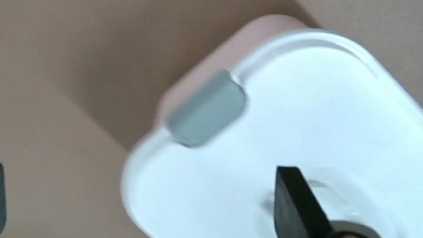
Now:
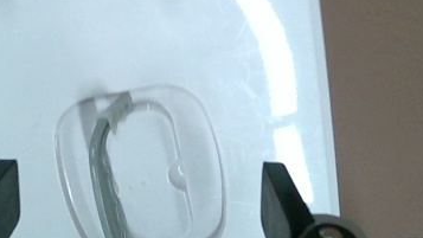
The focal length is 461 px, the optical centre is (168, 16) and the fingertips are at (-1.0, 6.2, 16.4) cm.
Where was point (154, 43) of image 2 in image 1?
[289, 149]
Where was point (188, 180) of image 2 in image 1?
[363, 215]
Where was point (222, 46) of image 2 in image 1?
[336, 127]
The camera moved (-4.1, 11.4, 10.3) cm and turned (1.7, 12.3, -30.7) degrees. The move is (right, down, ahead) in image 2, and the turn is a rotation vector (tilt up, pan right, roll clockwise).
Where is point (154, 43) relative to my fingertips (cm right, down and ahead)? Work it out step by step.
In image 1: (289, 149)
Lens distortion: small
Without the rotation = (289, 149) rotated by (-1.7, -12.3, 30.7) degrees = (106, 179)
Shift in y = 179 - 43 = 136 px
Pixels from centre = 179 - 16 = 163 px
Depth = (focal length * move down - pixels from centre * move ahead) / shift = (461 * 11.4 - 163 * 10.3) / 136 = (5255.4 - 1678.9) / 136 = 3576.5 / 136 = 26.3 cm
Right of the camera = (x - centre x) * depth / focal length = (154 - 168) * 26.3 / 461 = -0.8 cm
Down from the camera = (y - centre y) * depth / focal length = (43 - 16) * 26.3 / 461 = 1.5 cm
Offset = (right, down, depth) - fingertips = (-0.8, 1.5, 26.3) - (-1.0, 6.2, 16.4) = (0.2, -4.7, 9.9) cm
Between the fingers? no
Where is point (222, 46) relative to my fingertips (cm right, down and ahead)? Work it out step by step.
In image 1: (336, 127)
Lens distortion: small
Without the rotation = (336, 127) rotated by (-1.7, -12.3, 30.7) degrees = (156, 180)
Shift in y = 180 - 46 = 134 px
Pixels from centre = 180 - 16 = 164 px
Depth = (focal length * move down - pixels from centre * move ahead) / shift = (461 * 11.4 - 164 * 10.3) / 134 = (5255.4 - 1689.2) / 134 = 3566.2 / 134 = 26.6 cm
Right of the camera = (x - centre x) * depth / focal length = (222 - 168) * 26.6 / 461 = 3.1 cm
Down from the camera = (y - centre y) * depth / focal length = (46 - 16) * 26.6 / 461 = 1.7 cm
Offset = (right, down, depth) - fingertips = (3.1, 1.7, 26.6) - (-1.0, 6.2, 16.4) = (4.1, -4.5, 10.2) cm
Between the fingers? no
